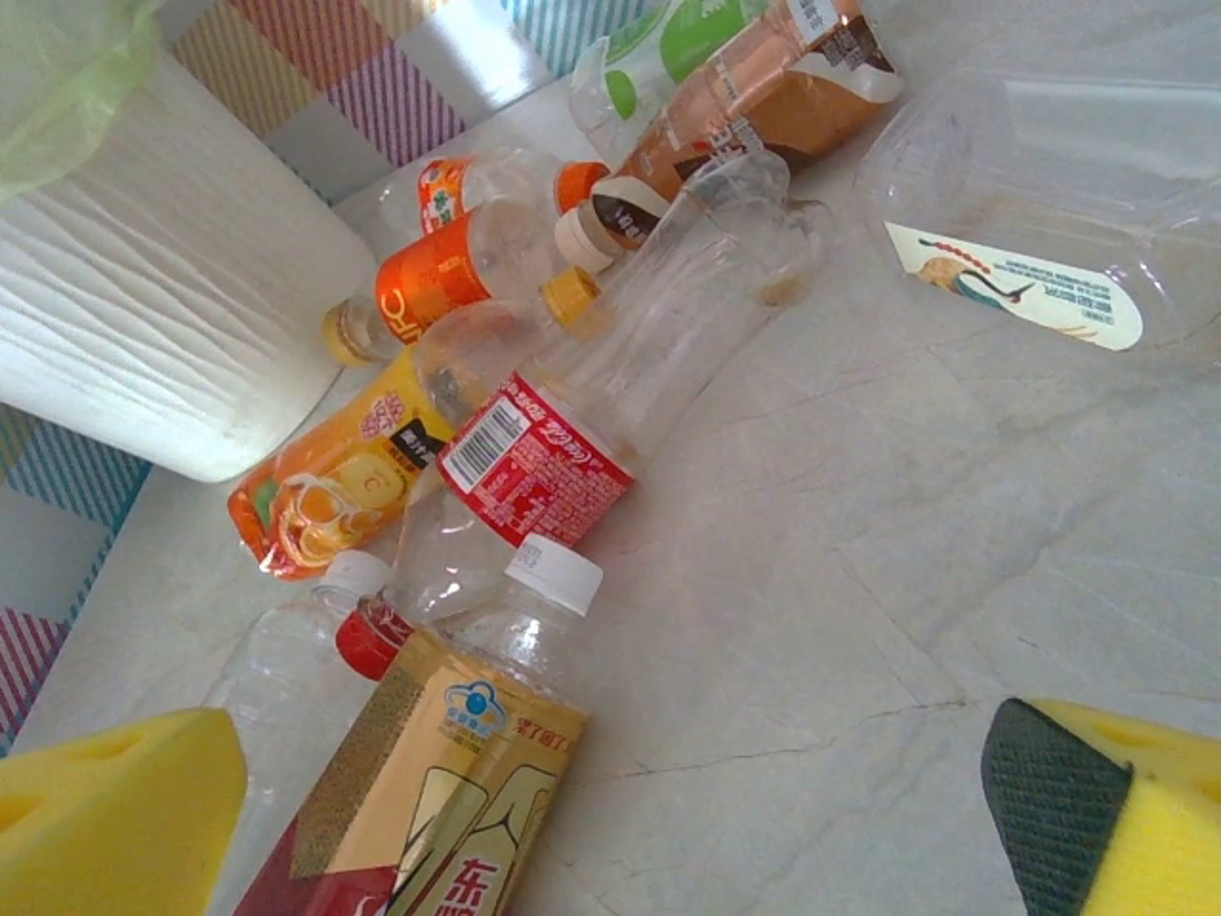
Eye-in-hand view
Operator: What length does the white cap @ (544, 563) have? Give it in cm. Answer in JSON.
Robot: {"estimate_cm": 3}
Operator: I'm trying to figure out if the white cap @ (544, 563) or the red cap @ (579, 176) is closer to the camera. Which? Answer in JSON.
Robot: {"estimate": "white cap"}
